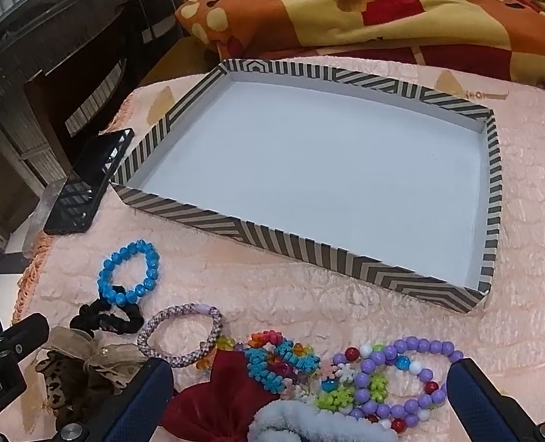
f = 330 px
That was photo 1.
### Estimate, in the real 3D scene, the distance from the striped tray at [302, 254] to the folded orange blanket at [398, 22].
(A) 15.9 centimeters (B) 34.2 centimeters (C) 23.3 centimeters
B

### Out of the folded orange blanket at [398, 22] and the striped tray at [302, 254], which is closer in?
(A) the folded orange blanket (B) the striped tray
B

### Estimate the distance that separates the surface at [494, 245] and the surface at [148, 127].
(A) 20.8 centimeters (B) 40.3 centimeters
B

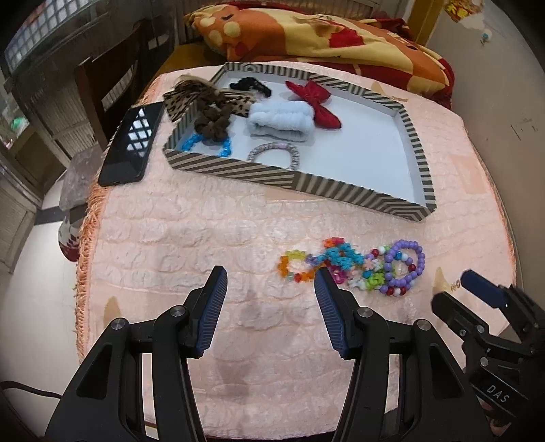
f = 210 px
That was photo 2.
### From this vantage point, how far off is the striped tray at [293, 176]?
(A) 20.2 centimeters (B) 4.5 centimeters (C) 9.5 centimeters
A

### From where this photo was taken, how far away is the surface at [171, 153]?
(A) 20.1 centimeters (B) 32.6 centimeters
A

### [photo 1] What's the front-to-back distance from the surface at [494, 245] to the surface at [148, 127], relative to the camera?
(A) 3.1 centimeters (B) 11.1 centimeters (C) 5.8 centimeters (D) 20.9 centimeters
D

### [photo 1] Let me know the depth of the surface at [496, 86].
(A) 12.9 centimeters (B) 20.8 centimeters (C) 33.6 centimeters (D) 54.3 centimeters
C

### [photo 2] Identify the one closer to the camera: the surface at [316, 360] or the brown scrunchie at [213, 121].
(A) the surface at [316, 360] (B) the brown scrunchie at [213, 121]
A

